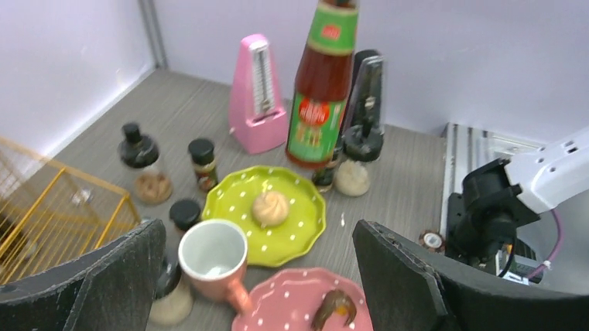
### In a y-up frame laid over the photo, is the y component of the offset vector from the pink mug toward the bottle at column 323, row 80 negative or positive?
positive

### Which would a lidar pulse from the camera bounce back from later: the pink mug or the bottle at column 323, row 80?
the pink mug

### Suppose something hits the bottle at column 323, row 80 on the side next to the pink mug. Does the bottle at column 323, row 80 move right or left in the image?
right

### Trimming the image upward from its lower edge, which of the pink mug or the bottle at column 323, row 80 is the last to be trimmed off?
the bottle

